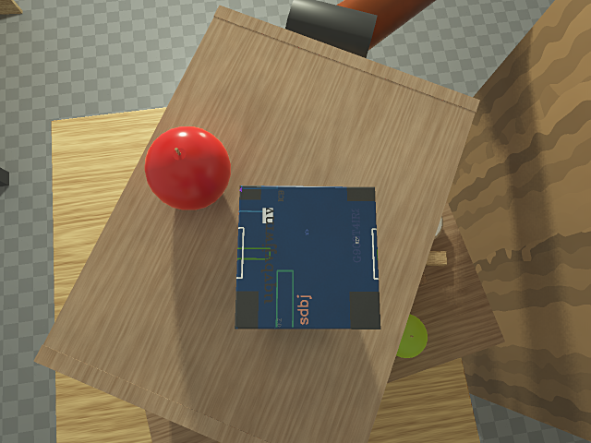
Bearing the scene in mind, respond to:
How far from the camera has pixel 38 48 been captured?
176.2cm

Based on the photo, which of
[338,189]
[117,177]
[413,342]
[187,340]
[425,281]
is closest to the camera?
[338,189]

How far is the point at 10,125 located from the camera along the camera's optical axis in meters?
1.679

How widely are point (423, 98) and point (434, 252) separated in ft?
1.434

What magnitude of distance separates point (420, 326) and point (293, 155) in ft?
1.504

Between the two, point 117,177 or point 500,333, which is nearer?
point 500,333

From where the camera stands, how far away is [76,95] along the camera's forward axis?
171.7 cm

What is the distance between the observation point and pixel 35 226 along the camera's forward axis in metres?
1.589

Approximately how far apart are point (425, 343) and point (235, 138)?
515 millimetres

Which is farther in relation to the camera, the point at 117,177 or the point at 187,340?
the point at 117,177

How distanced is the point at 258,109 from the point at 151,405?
0.958 feet

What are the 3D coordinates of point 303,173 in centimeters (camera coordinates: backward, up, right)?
(-41.1, 4.7, 0.8)

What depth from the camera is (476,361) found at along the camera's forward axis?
49.41 inches

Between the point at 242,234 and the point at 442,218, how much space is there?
67.9 cm

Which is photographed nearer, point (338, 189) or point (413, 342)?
point (338, 189)

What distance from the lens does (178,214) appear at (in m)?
0.398

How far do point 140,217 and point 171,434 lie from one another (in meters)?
0.516

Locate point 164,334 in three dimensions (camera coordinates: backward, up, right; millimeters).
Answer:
(-373, -101, -116)

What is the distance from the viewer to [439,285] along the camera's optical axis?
81.1cm

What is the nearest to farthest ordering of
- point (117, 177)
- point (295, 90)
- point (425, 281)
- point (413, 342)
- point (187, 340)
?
point (187, 340) → point (295, 90) → point (413, 342) → point (425, 281) → point (117, 177)

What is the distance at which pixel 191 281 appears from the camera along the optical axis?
0.384m

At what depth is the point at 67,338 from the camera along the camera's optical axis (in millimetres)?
370

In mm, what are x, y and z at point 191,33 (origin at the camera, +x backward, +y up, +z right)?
(-1797, 805, -445)
